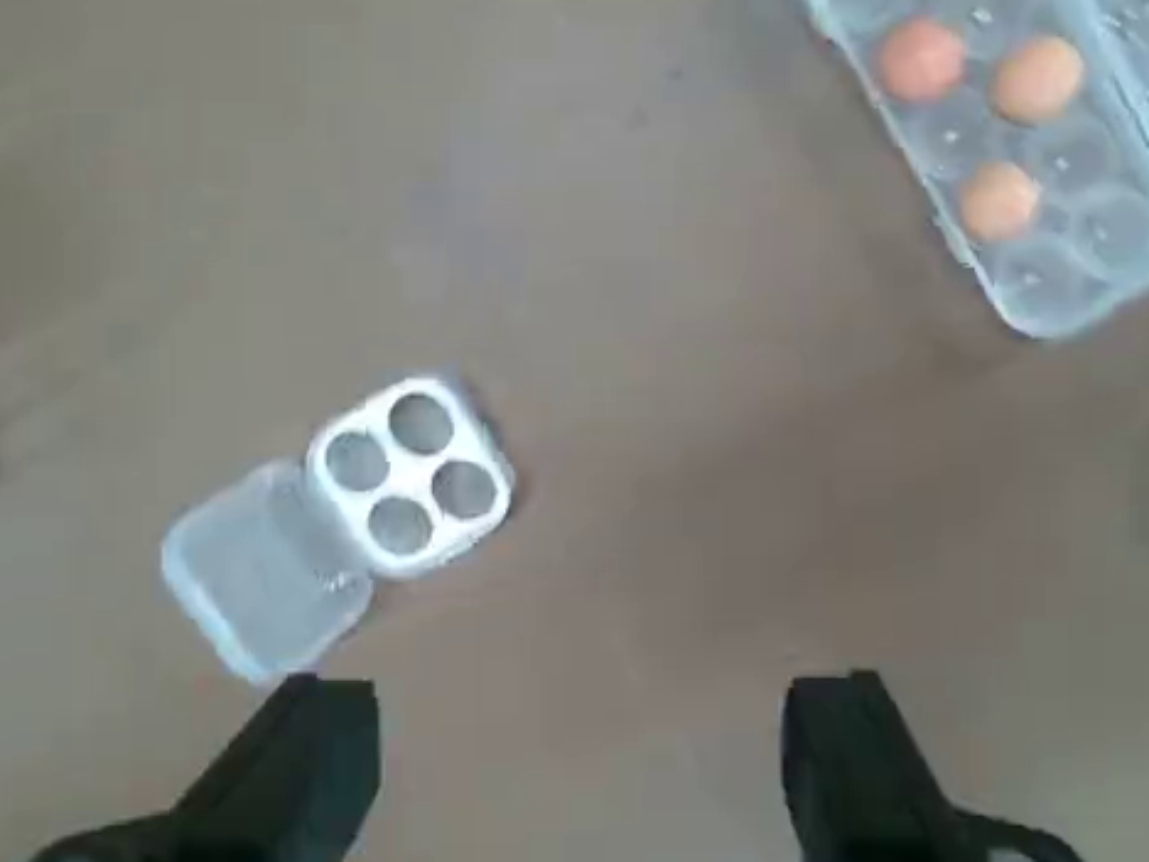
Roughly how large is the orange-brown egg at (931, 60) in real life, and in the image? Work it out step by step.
Actual size ≈ 4.7 cm
Edge pixels: (877, 60), (966, 60)
Size in pixels = 966 - 877 = 89 px
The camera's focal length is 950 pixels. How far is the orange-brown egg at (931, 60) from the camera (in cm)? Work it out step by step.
Distance from the camera = focal length · actual size / size in pixels = 950 · 4.7 / 89 = 50.2 cm
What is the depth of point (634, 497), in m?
0.596
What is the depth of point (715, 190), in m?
0.555
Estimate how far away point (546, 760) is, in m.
0.636
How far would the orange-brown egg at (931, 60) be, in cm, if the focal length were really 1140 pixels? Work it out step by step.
Distance from the camera = focal length · actual size / size in pixels = 1140 · 4.7 / 89 = 60.2 cm
